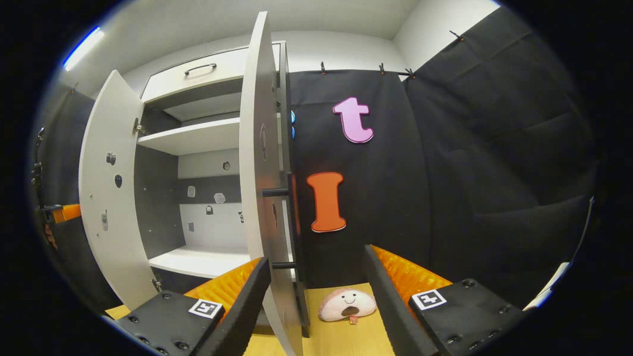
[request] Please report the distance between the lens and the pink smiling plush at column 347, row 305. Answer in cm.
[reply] It's about 41.3 centimetres away.
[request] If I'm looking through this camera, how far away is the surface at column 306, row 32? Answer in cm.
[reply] The surface at column 306, row 32 sits about 117.6 centimetres away.
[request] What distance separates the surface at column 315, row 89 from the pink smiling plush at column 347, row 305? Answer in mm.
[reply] Roughly 873 millimetres.
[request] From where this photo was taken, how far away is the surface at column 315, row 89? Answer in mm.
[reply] The camera is 720 millimetres from the surface at column 315, row 89.
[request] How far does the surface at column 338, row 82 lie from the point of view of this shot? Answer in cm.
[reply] Roughly 73.1 centimetres from the viewpoint.
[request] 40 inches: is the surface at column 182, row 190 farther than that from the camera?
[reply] No.
